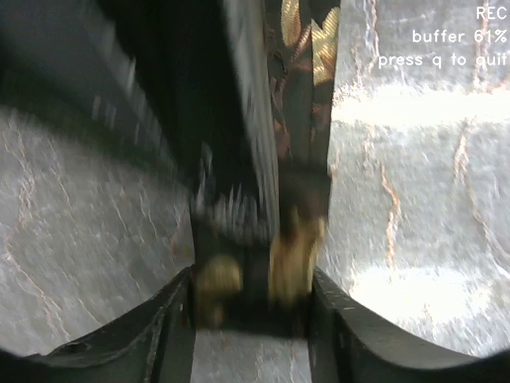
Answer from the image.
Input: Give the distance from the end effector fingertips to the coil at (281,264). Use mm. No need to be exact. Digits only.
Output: 25
